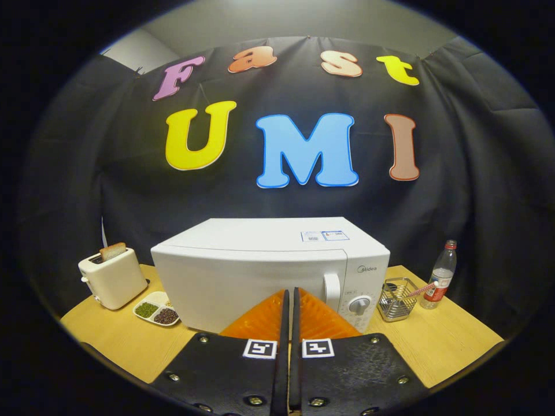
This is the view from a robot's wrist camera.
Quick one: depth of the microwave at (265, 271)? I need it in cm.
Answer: Approximately 24.0 centimeters
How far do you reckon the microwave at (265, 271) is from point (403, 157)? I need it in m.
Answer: Approximately 0.641 meters
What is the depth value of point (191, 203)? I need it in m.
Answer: Approximately 0.662 meters
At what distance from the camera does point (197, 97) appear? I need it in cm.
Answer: Approximately 62.5 centimeters
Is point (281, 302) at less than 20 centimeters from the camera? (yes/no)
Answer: Yes
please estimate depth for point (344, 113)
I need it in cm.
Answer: Approximately 56.8 centimeters
